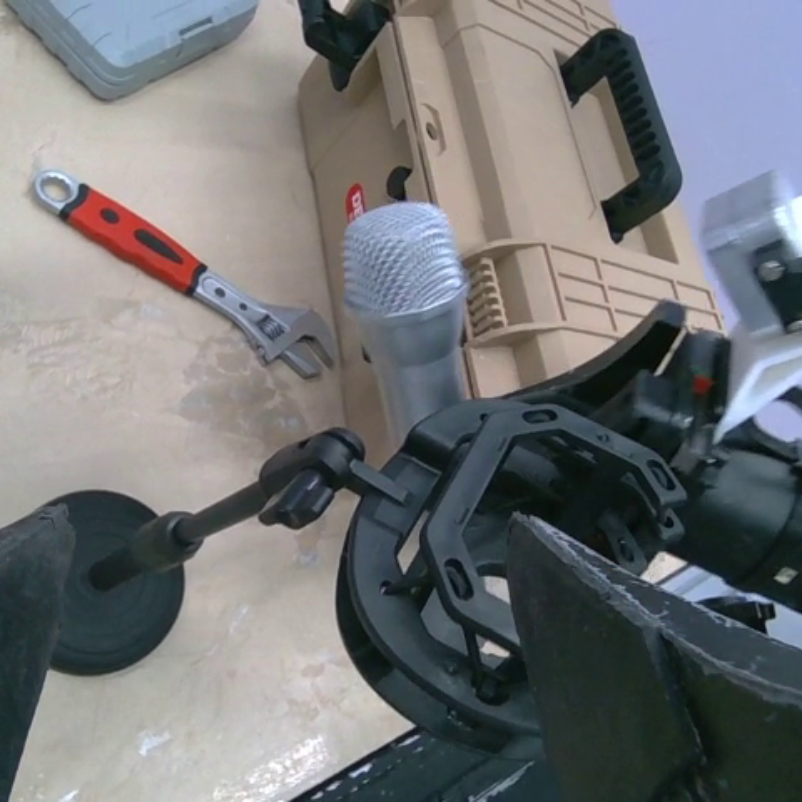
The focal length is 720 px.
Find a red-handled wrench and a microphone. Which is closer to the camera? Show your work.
Red-handled wrench: at (279, 326), depth ≈ 56.5 cm
Microphone: at (403, 271), depth ≈ 27.2 cm
Compare the depths: 27.2 < 56.5
Closer to the camera: microphone
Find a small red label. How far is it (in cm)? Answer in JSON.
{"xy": [355, 192], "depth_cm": 57.8}
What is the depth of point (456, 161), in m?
0.46
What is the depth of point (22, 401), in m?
0.45
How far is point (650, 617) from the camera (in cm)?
8.9
